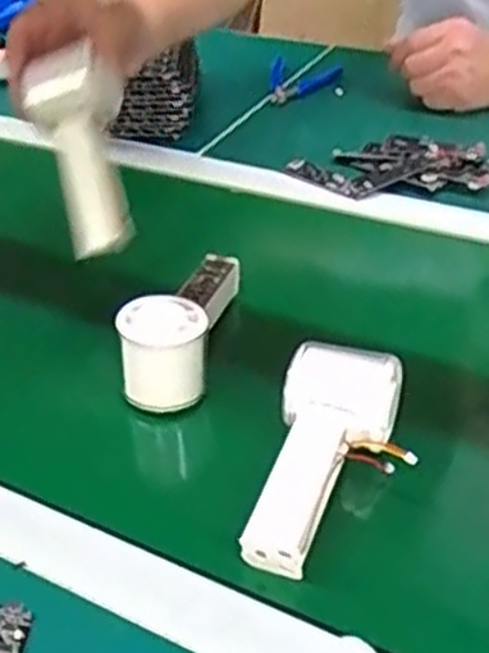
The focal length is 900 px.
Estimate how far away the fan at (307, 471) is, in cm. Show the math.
Opposite edges: (366, 349), (299, 580)
Actual size: about 13.5 cm
Apparent size = sqrt((366 - 299)^2 + (580 - 349)^2) = 241 px
Distance from the camera = focal length * actual size / apparent size = 900 * 13.5 / 241 = 50.4 cm
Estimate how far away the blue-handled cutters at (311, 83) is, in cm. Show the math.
Opposite edges: (271, 67), (341, 75)
Actual size: about 8.1 cm
Apparent size = sqrt((341 - 271)^2 + (75 - 67)^2) = 70 px
Distance from the camera = focal length * actual size / apparent size = 900 * 8.1 / 70 = 104.1 cm
